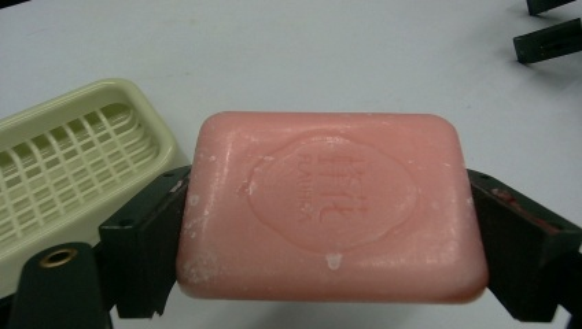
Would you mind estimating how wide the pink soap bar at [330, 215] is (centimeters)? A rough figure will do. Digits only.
5
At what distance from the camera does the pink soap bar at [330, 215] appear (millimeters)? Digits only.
71
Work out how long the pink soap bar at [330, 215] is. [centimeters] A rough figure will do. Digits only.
7
